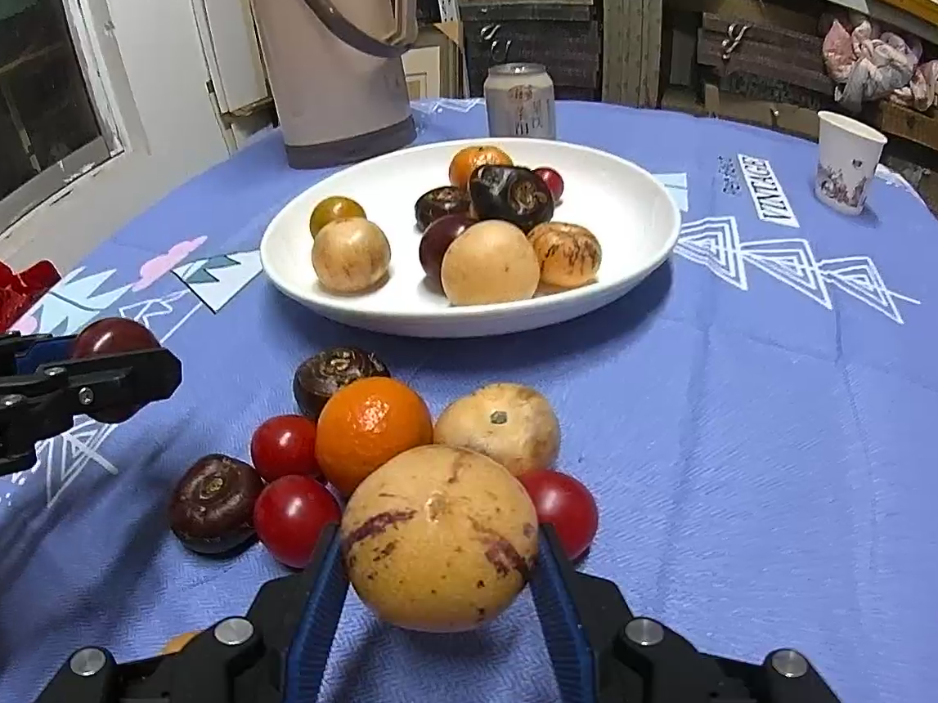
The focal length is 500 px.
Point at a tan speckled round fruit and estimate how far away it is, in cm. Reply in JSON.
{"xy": [437, 532], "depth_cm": 9.9}
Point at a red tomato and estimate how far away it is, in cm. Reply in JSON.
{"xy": [565, 503], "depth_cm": 14.8}
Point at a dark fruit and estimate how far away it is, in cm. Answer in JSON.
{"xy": [210, 514], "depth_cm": 17.0}
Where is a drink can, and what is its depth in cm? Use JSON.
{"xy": [519, 90], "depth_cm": 37.4}
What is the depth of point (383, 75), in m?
0.444
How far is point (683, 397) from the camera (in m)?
0.203
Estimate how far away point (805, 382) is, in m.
0.196
